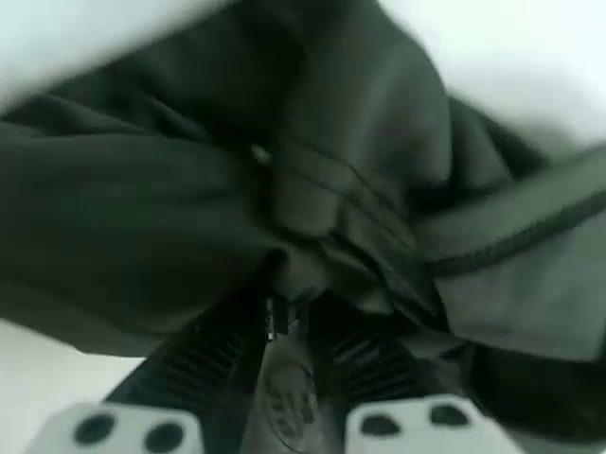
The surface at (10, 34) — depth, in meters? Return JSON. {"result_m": 0.133}
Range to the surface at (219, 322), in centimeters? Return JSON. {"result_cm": 10.7}
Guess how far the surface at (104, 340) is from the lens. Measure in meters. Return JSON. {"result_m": 0.142}
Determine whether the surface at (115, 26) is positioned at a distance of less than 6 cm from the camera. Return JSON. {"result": false}
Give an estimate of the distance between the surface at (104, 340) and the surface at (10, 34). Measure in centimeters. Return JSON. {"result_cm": 10.2}
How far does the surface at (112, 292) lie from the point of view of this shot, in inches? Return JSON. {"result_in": 5.2}
